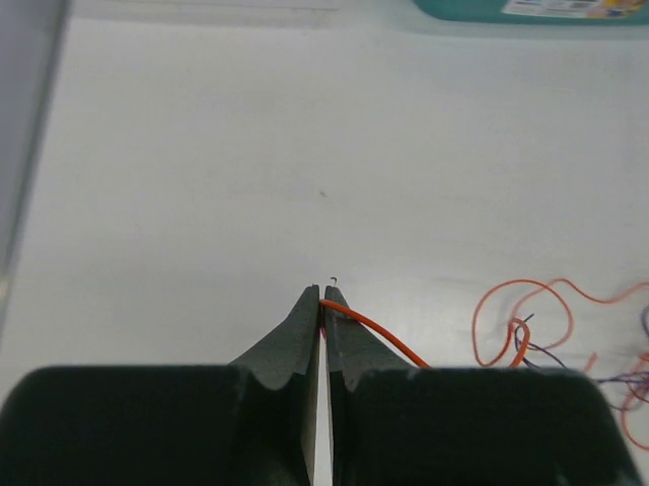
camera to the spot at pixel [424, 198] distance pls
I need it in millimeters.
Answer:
386
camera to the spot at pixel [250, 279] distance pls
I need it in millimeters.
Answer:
378
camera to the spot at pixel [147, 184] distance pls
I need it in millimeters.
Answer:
395
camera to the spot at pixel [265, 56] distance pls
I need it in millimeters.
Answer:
413
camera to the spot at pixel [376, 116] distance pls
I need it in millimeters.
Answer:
400
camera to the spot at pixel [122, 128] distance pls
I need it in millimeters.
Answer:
405
